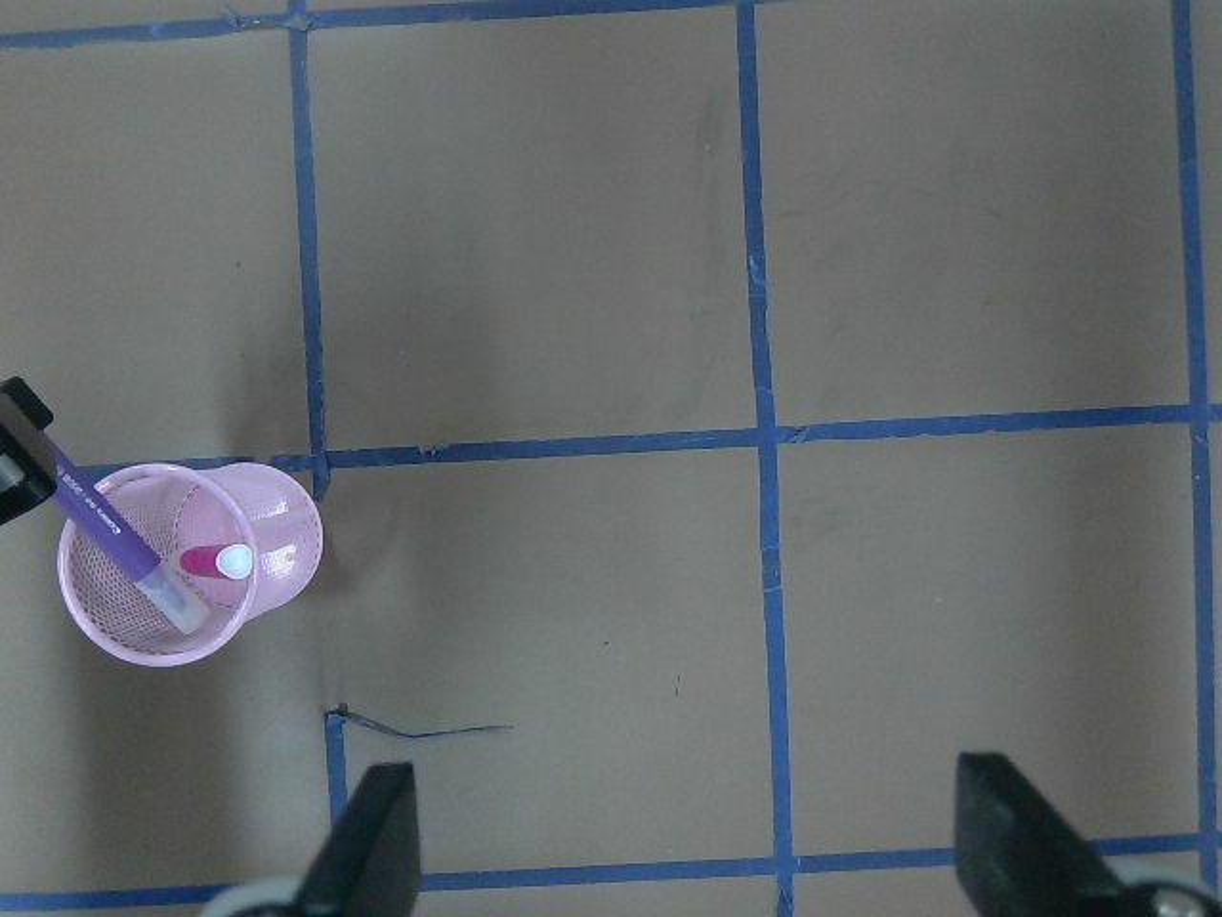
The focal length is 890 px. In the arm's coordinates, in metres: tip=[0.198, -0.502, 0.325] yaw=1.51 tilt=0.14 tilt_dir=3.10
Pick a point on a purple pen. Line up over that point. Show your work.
Purple pen: at (83, 501)
Going straight down, the gripper lands at: (642, 582)
Offset right in the image ≈ -0.228 m
Offset up in the image ≈ 0.053 m
Image right, in the arm's axes = (cos(yaw), sin(yaw)) = (cos(1.51), sin(1.51)) = (0.061, 0.998)
Image up, in the arm's axes = (-sin(yaw), cos(yaw)) = (-0.998, 0.061)
Move = offset right * image right + offset up * image up = -0.228 * (0.061, 0.998) + 0.053 * (-0.998, 0.061) = (-0.067, -0.224) m
Goal = tip + move = (0.198, -0.502) + (-0.067, -0.224) = (0.131, -0.726) m
Distance to move = sqrt((-0.067)^2 + (-0.224)^2) = 0.234 m
Lined up before the move (within 0.02 m)? 0.234 >= 0.02, so no
